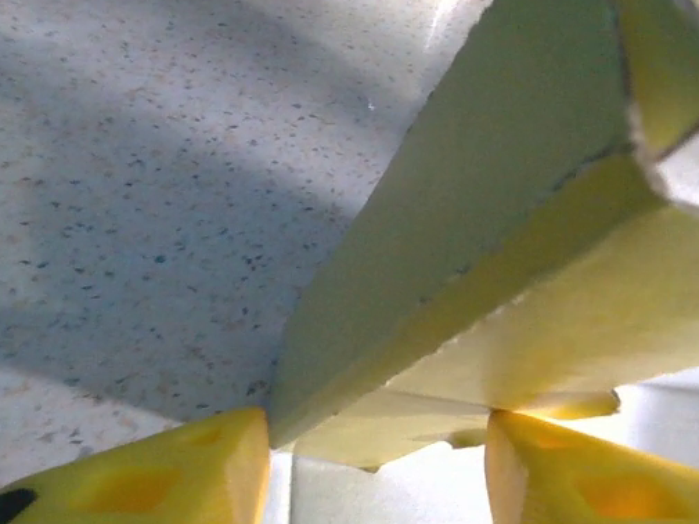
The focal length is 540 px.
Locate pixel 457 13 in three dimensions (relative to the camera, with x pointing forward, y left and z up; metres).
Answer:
(0.393, -0.081, 0.187)

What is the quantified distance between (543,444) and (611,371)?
0.015m

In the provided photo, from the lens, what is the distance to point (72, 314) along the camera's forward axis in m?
0.150

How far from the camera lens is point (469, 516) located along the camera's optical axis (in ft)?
0.485

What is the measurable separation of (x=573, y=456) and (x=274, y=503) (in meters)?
0.086

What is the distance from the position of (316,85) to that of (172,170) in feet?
0.327

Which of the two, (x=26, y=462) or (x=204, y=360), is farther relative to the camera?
(x=204, y=360)

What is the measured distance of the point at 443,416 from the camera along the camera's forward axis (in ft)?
0.330

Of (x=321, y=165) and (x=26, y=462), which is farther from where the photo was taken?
(x=321, y=165)

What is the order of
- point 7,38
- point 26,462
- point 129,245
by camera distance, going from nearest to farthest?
point 26,462, point 129,245, point 7,38

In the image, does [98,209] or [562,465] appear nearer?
[562,465]

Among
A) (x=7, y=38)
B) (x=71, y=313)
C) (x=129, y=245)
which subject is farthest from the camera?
(x=7, y=38)

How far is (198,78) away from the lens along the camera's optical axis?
0.238 m

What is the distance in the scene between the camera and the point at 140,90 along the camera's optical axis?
219mm

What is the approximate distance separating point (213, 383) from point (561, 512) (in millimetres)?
109

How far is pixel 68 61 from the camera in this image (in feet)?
0.712

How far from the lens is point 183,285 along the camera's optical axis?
0.167 m

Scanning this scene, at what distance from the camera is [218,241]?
182 millimetres

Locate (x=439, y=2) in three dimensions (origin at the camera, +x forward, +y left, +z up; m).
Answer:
(0.395, -0.068, 0.196)

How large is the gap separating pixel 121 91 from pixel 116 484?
0.183 m

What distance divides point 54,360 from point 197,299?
0.041 m

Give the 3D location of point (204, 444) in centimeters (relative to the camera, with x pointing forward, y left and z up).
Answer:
(7.8, 2.1, -2.6)

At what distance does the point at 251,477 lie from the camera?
0.086 m
